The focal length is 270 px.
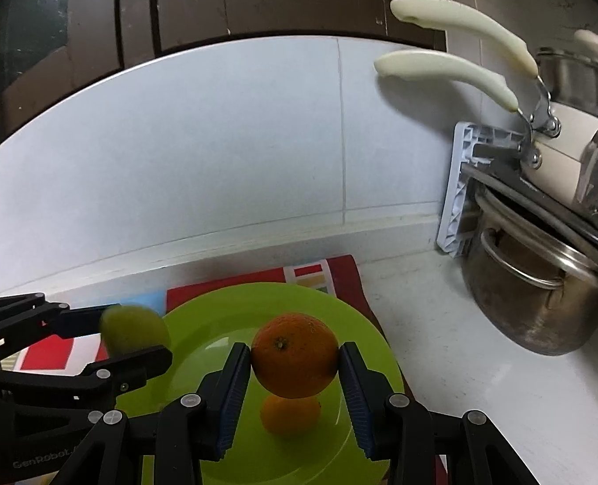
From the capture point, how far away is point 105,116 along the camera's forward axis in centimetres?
18.3

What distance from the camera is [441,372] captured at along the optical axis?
0.180m

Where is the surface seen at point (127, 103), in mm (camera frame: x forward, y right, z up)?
(184, -151, 131)

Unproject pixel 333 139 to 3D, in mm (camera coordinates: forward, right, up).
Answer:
(247, 33, 100)

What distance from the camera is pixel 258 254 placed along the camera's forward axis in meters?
0.275

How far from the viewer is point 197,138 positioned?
22.0 cm

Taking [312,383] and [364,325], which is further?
[364,325]

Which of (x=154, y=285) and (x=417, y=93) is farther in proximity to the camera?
(x=154, y=285)

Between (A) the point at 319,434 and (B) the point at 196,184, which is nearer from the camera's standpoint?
(A) the point at 319,434

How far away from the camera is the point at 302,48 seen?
19.6 centimetres

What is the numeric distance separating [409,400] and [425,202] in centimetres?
28.2

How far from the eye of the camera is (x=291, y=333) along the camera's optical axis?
10.9cm

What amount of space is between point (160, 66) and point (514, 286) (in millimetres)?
356

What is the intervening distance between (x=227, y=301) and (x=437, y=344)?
0.196 metres

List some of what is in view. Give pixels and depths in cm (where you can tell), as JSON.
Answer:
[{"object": "pot", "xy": [541, 290]}, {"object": "blurred green fruit", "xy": [134, 329], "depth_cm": 13.0}, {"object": "green plate", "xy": [335, 435], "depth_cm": 13.9}, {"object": "orange", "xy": [295, 361], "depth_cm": 10.2}]

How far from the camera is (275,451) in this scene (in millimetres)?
135

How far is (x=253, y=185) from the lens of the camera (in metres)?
0.255
